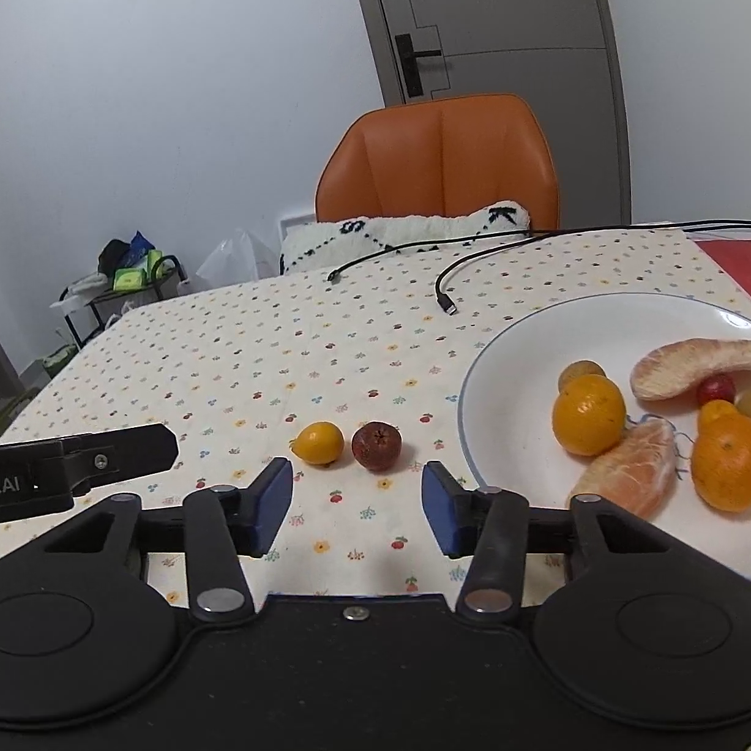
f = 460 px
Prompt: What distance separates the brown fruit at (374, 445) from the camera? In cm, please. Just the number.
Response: 23.4

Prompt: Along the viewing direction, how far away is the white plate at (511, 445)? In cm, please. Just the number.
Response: 21.3

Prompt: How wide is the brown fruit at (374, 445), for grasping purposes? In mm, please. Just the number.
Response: 26

